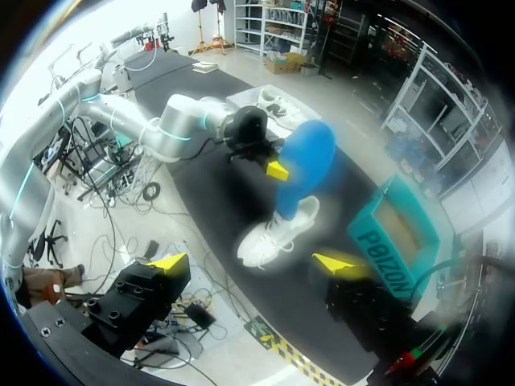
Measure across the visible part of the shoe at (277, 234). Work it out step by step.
Actual size ≈ 26.6 cm
Endpoints: (242, 261), (318, 205)
Apparent size = √((318 - 242)² + (261 - 205)²) = 94 px
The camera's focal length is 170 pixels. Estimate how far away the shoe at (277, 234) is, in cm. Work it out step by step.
Depth = focal length × actual size / apparent size = 170 × 26.6 / 94 = 48.1 cm
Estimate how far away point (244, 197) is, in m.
0.591
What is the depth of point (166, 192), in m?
1.439
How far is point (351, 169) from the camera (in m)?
0.668
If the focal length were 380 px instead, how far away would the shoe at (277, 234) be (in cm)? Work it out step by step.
Depth = focal length × actual size / apparent size = 380 × 26.6 / 94 = 107.5 cm
